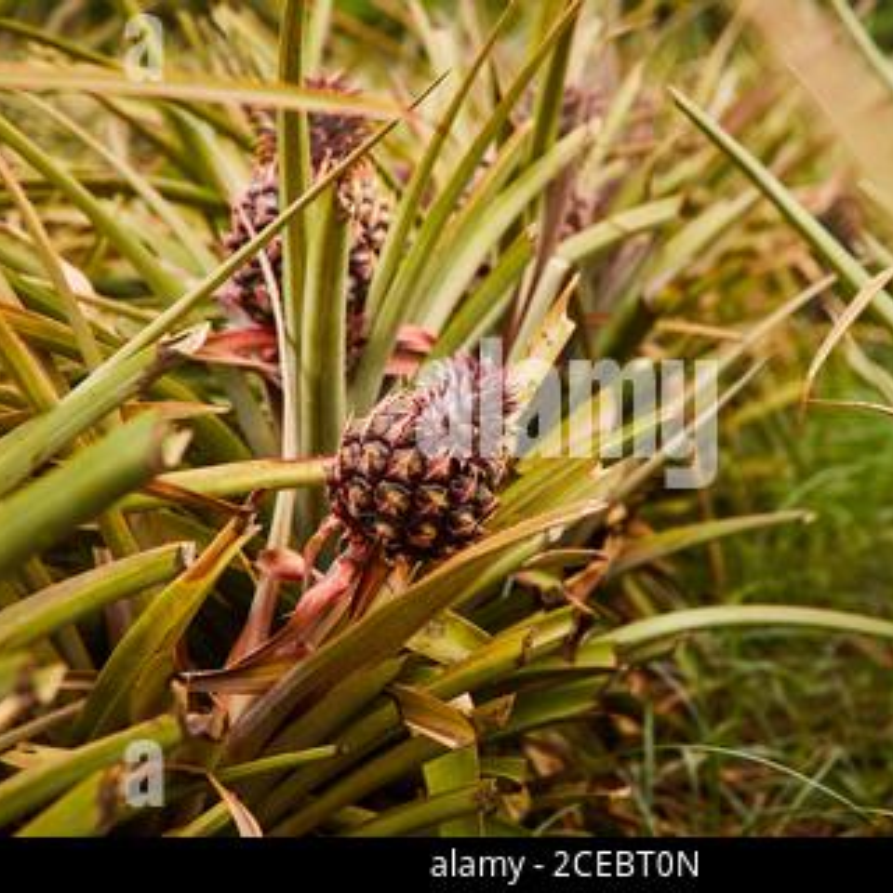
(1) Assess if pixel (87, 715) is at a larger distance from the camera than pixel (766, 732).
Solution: No
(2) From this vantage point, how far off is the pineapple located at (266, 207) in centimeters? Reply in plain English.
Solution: Looking through the camera, the pineapple located at (266, 207) is about 195 centimeters away.
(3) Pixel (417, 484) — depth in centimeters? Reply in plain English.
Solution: The distance between the camera and pixel (417, 484) comes out to 173 centimeters.
